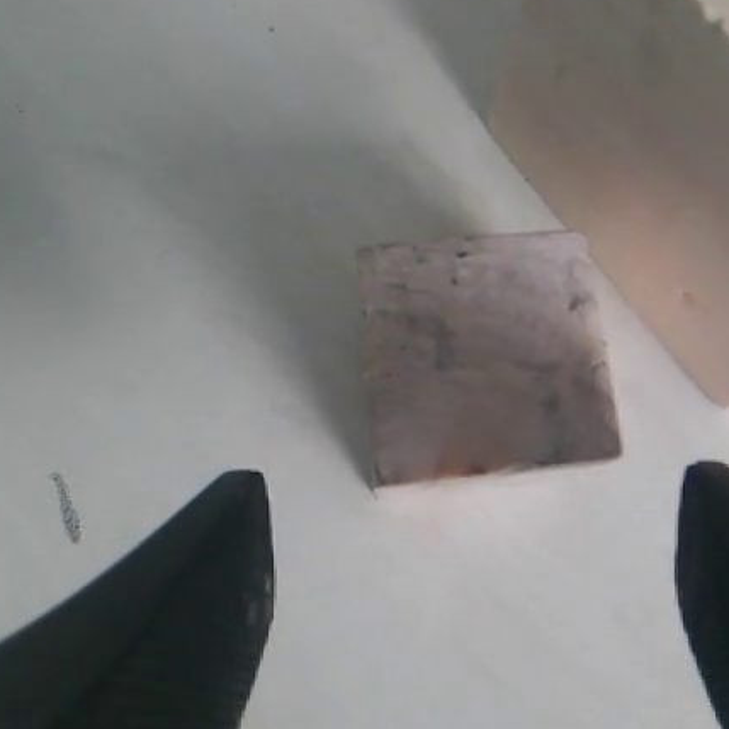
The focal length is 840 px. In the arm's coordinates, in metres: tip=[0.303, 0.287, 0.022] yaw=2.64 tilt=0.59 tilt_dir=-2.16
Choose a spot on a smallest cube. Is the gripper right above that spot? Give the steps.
Smallest cube: at (488, 378)
Going straight down, the gripper lands at: (452, 518)
Error right in the picture: about 0.003 m
Error up in the picture: about 0.022 m
Picture right, in the arm's axes = (cos(yaw), sin(yaw)) = (cos(2.64), sin(2.64)) = (-0.877, 0.481)
Picture up, in the arm's axes = (-sin(yaw), cos(yaw)) = (-0.481, -0.877)
Move = error right * picture right + error up * picture up = 0.003 * (-0.877, 0.481) + 0.022 * (-0.481, -0.877) = (-0.013, -0.018) m
New position = tip + move = (0.303, 0.287) + (-0.013, -0.018) = (0.290, 0.269) m
Distance to move = sqrt((-0.013)^2 + (-0.018)^2) = 0.022 m
Lined up (within 0.02 m)? 0.022 >= 0.02, so no
